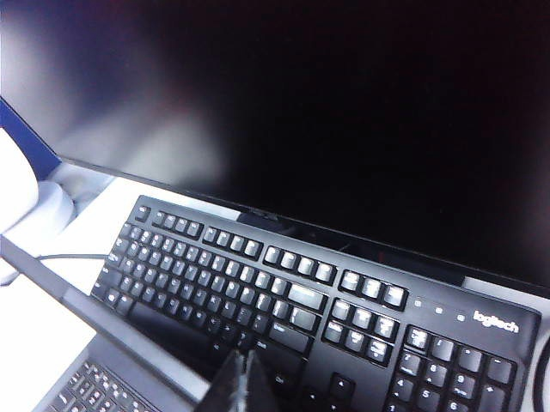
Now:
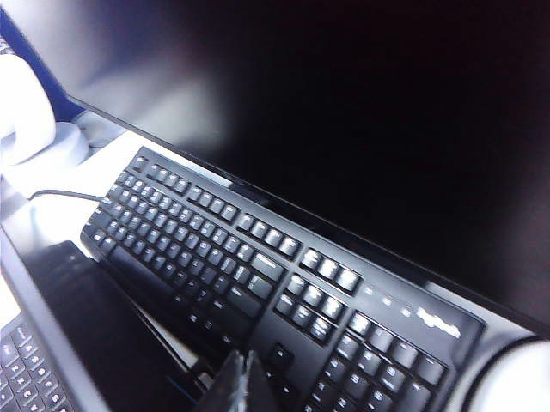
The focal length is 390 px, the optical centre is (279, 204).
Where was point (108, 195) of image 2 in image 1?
[114, 251]
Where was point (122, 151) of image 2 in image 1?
[112, 202]
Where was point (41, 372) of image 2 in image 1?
out of view
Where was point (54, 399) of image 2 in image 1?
out of view
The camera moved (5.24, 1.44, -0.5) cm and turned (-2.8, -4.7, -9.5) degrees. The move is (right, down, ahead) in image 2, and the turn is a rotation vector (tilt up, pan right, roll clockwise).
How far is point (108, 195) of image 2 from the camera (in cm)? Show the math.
In image 1: (114, 251)
Lens distortion: small
Without the rotation = (114, 251) rotated by (2.8, 4.7, 9.5) degrees = (147, 206)
Parallax in x = 147 − 108 = 39 px
Pixels from centre = 147 − 279 = -132 px
Depth = (focal length × move right − pixels from centre × move ahead) / parallax = (390 × 5.24 − (-132) × (-0.5)) / 39 = (2043.6 − 66) / 39 = 1977.6 / 39 = 50.7 cm
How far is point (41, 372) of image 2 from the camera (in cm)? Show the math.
In image 1: out of view, so can't triangulate
Depth by eye ≈ 37.0 cm
